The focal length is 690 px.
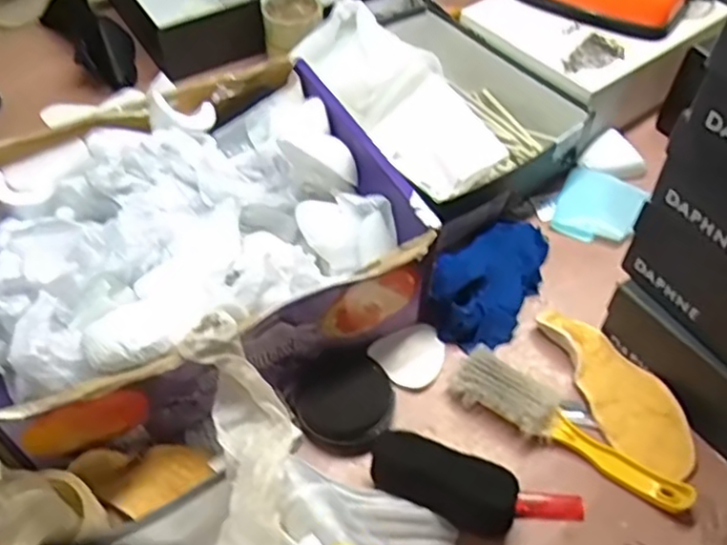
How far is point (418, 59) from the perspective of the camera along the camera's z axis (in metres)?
0.844

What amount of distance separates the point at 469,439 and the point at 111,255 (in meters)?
0.370

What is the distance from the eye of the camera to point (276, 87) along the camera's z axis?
77.9 centimetres

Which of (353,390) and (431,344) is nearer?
(353,390)

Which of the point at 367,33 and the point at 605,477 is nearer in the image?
the point at 605,477

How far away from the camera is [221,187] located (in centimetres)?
68.9

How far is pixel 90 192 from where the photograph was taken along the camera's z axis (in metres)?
0.668

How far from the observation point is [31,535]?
0.546 metres

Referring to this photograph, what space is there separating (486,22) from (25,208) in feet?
1.946

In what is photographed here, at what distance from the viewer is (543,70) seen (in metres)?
0.830

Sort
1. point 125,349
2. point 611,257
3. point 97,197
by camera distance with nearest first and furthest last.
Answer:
point 125,349
point 97,197
point 611,257

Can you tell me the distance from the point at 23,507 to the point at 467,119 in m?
0.633

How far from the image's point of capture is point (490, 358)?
0.664 meters

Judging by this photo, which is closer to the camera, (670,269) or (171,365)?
(171,365)

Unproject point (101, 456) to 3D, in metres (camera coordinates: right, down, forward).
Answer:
(-0.220, 0.155, 0.578)

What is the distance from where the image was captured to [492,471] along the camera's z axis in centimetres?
59.0

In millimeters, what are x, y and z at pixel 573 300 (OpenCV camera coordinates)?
(229, 31, 748)

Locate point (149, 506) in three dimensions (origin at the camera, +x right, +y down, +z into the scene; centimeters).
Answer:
(-18.3, 20.0, 58.9)

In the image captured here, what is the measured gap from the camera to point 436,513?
57.5cm

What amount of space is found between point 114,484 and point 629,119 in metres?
0.847

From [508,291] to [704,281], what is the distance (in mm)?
207

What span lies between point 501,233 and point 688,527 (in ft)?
1.101

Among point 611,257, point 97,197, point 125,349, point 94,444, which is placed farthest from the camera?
point 611,257
